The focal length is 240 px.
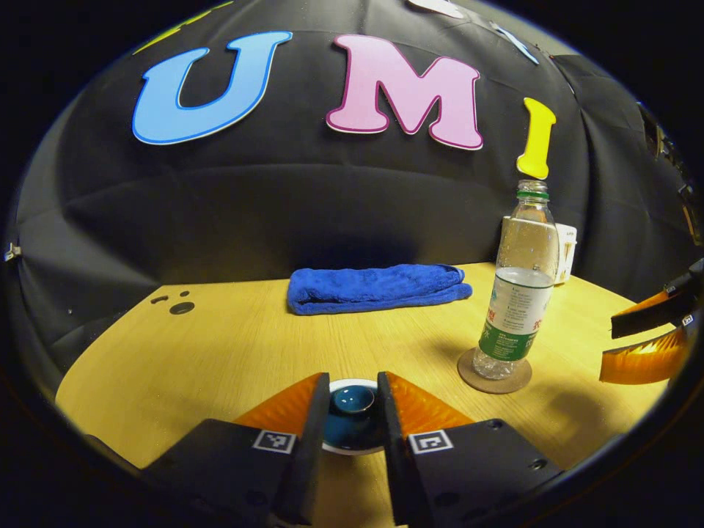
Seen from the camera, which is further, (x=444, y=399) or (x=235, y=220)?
(x=235, y=220)

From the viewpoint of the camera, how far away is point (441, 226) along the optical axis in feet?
1.729

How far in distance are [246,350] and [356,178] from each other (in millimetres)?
385

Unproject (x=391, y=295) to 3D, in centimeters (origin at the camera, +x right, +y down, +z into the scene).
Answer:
(7.1, 6.4, 42.7)

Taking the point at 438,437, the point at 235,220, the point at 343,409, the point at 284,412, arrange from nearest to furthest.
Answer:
the point at 438,437, the point at 284,412, the point at 343,409, the point at 235,220

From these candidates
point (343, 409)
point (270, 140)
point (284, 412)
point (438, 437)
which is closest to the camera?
point (438, 437)

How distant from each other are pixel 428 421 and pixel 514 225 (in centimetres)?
18.9

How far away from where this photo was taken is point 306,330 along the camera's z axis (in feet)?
1.112

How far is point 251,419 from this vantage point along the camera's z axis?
7.7 cm

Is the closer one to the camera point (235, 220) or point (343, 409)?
point (343, 409)

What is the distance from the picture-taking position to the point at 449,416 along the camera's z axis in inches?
3.02

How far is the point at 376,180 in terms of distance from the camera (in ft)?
1.449

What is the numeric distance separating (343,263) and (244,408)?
15.97 inches

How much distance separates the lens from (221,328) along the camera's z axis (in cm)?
33.2

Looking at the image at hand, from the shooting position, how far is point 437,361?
0.249m

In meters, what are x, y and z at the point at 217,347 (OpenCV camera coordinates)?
(-0.188, 0.131, 0.274)

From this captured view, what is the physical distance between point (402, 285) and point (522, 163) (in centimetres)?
52.0

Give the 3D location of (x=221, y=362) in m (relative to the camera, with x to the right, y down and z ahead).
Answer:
(-0.164, 0.139, 0.242)

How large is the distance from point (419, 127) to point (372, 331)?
43.9 cm

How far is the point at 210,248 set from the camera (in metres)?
0.452

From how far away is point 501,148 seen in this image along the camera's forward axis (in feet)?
1.444

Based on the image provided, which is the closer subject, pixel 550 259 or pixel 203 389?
pixel 550 259

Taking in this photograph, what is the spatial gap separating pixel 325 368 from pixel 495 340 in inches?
7.48
